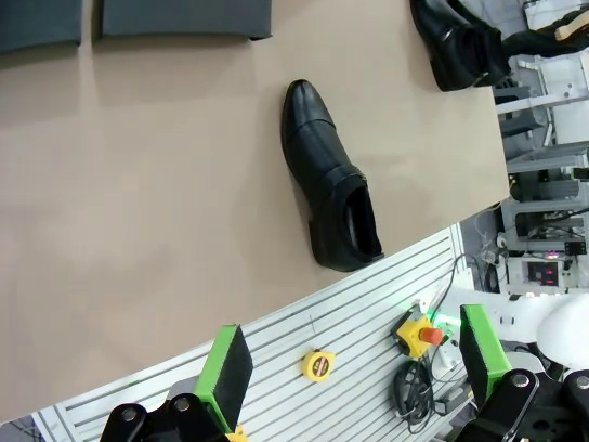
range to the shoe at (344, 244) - 49.8 cm
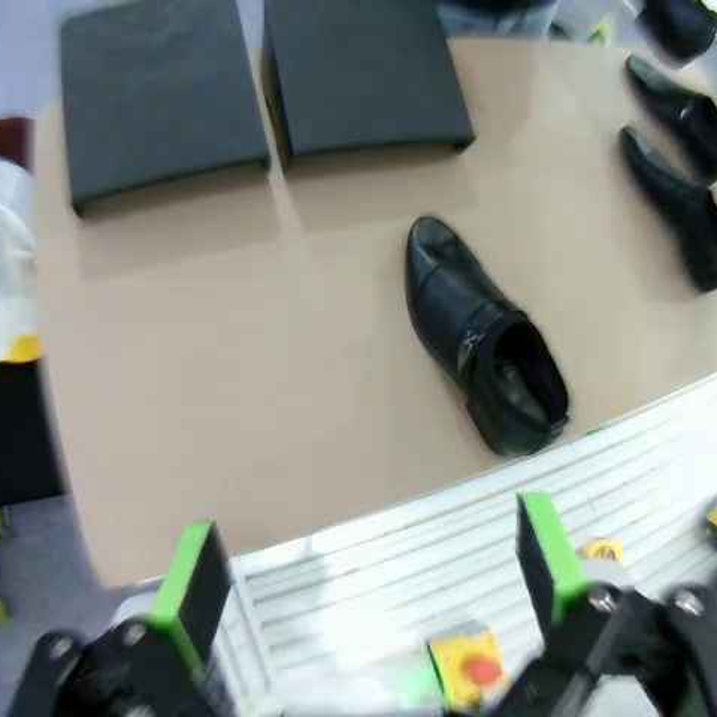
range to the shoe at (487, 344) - 49.8 cm
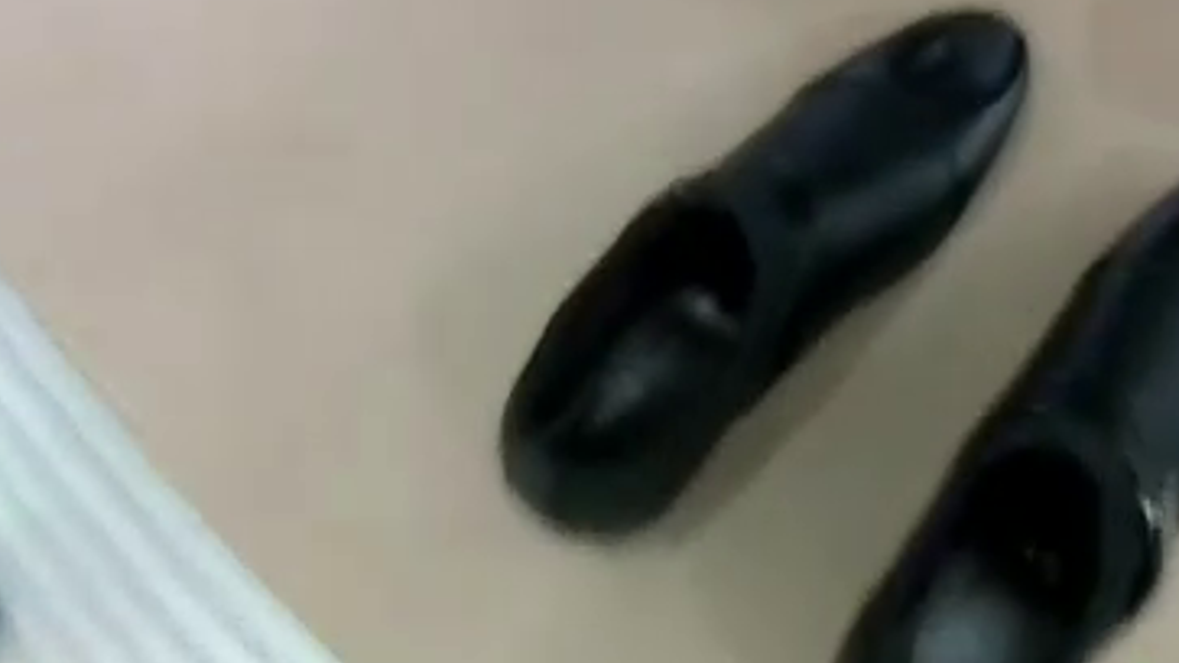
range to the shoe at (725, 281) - 41.8 cm
